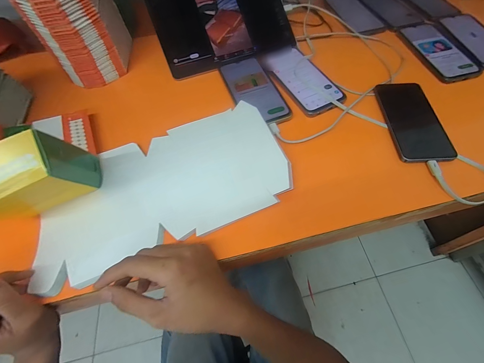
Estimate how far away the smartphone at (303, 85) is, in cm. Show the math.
Edge pixels: (273, 52), (330, 109)
Real span across the view ~ 14.5 cm
Span in pixels = sqrt((330 - 273)**2 + (109 - 52)**2) = 81 px
Focal length ~ 240 px
Distance = focal length * real span / span in pixels = 240 * 14.5 / 81 = 43.0 cm
